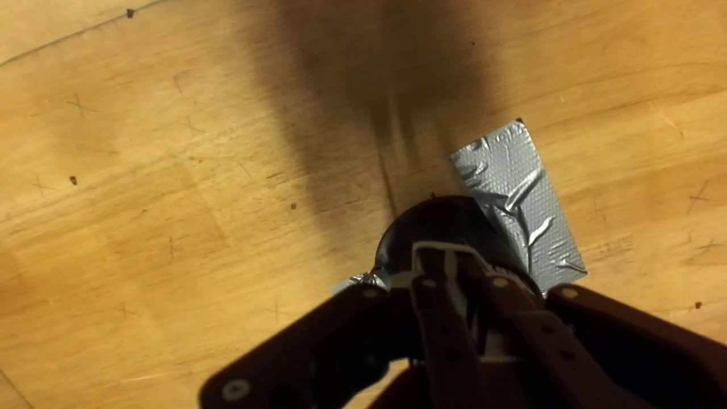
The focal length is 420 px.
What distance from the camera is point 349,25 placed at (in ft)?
0.793

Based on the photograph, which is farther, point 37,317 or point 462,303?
point 37,317

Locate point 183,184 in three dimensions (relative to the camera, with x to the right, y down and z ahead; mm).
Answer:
(-120, -14, 275)

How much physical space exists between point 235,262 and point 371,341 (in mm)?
200

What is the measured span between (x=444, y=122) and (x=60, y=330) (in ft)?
1.050

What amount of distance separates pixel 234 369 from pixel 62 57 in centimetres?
25.2

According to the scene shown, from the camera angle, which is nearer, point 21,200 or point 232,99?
point 232,99

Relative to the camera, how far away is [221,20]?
0.791 ft

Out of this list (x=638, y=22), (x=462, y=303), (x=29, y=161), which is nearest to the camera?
(x=462, y=303)

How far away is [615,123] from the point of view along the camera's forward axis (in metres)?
0.261

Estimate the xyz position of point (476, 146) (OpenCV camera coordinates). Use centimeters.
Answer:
(7.1, -3.9, 26.6)

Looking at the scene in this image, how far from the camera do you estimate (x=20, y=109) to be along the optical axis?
0.849ft

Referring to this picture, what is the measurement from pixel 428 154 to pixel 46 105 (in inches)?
9.43

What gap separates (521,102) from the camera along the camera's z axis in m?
0.257

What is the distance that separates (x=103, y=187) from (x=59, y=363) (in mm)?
157

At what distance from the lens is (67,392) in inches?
13.20

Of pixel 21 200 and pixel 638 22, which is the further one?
pixel 21 200

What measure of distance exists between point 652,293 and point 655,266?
23 millimetres

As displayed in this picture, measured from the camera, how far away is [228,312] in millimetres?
309

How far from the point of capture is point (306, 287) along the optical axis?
0.302m

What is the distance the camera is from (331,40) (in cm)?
24.5

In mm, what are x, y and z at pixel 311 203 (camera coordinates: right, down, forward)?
(-36, -2, 280)

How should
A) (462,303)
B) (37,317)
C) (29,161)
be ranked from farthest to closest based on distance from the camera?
(37,317) → (29,161) → (462,303)
